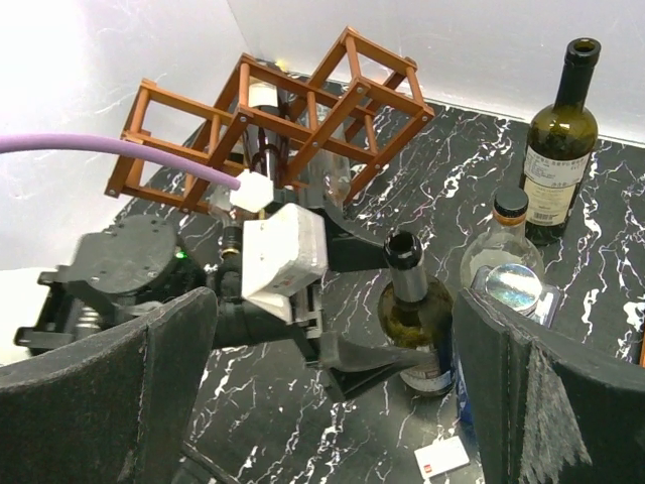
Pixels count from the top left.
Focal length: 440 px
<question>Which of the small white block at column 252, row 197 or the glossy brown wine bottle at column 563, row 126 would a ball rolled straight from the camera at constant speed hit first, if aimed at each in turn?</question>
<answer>the small white block</answer>
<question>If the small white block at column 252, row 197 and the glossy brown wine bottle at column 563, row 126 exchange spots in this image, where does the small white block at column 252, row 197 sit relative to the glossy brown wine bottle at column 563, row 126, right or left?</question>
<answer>right</answer>
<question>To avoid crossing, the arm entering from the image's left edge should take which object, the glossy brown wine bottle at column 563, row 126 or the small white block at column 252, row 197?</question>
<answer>the small white block</answer>
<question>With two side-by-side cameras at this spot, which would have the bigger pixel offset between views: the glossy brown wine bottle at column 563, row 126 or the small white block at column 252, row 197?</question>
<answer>the small white block</answer>
